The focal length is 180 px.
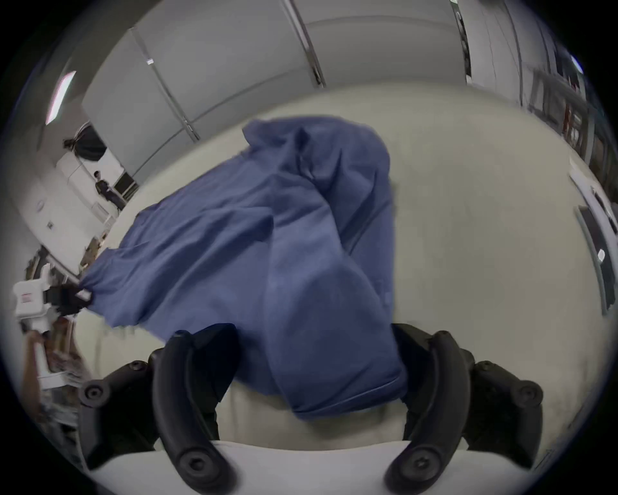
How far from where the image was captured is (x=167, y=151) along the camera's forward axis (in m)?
0.593

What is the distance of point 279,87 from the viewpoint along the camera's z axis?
44.6 cm

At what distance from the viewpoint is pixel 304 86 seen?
368mm
